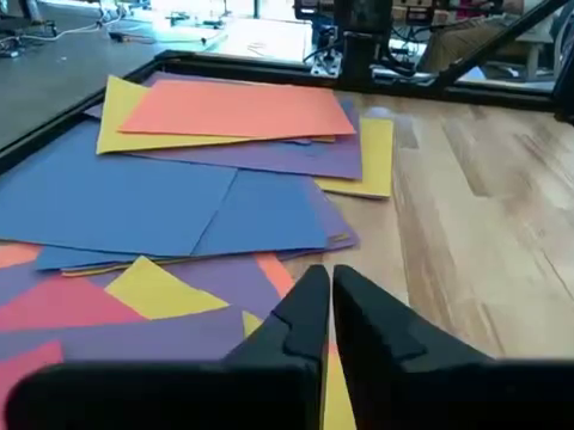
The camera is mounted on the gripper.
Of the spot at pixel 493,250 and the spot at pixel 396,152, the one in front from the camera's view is the spot at pixel 493,250.
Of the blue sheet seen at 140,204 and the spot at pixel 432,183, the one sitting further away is the spot at pixel 432,183.
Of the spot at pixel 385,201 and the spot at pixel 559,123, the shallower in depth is the spot at pixel 385,201.
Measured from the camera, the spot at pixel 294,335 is 2.6 in away.
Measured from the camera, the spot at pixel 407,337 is 2.5 in away.
